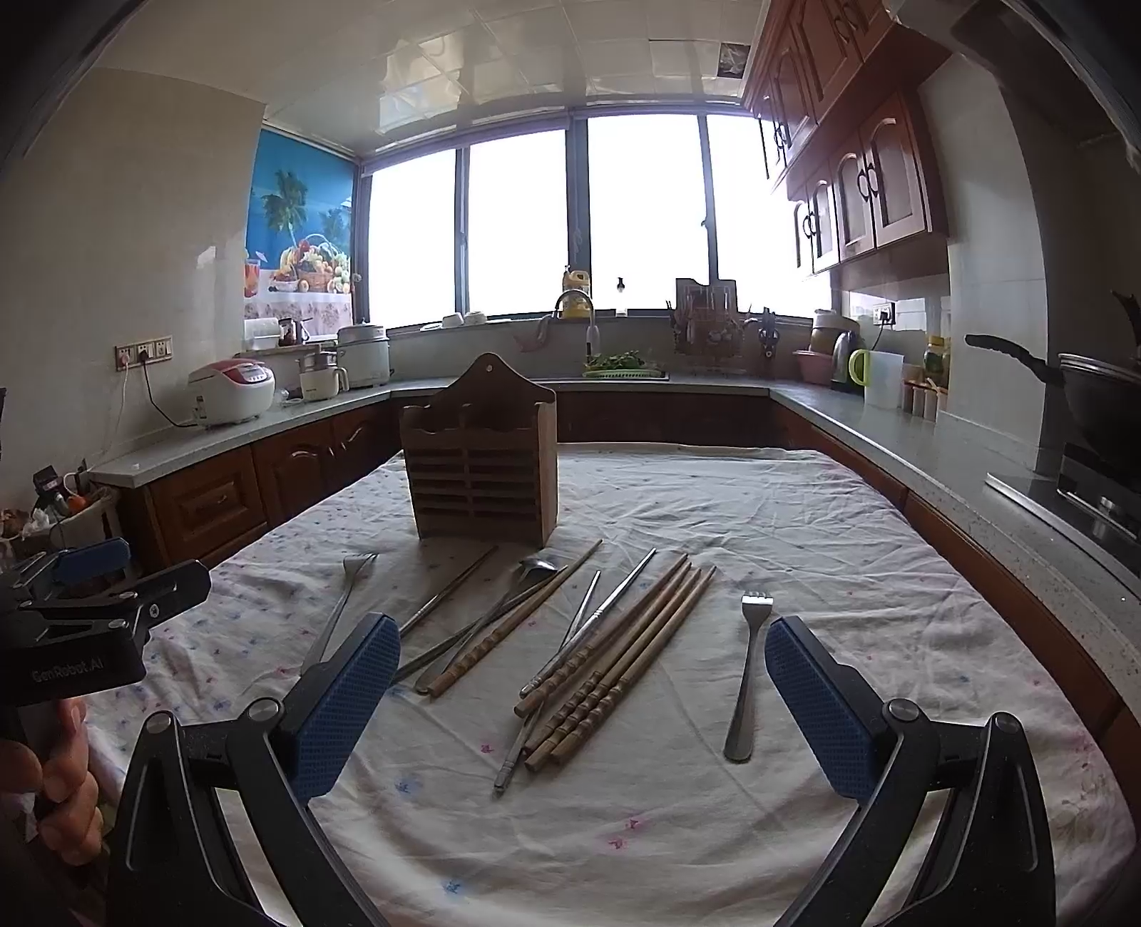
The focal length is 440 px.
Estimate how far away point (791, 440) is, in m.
1.090
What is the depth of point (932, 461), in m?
0.503
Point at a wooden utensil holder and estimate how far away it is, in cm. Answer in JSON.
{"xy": [482, 468], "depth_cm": 40.8}
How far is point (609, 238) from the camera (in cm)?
194.0
